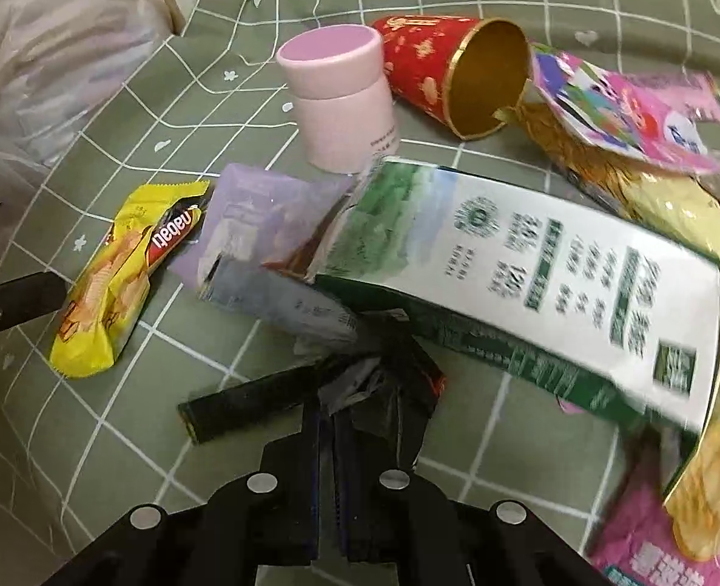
Query: Which is at a greater distance from the camera, the pink jar located at (339, 95) or the lilac pouch located at (261, 224)?
Result: the lilac pouch
Query: Which is at a greater distance from the camera, the red cup located at (449, 66) or the crumpled black wrapper located at (321, 387)?
Result: the red cup
Query: Which is at a greater distance from the camera, the surface at (550, 294) or the surface at (216, 312)?
Result: the surface at (216, 312)
Query: Which is at a greater distance from the camera, the surface at (125, 155) or the surface at (494, 254)?
Result: the surface at (125, 155)
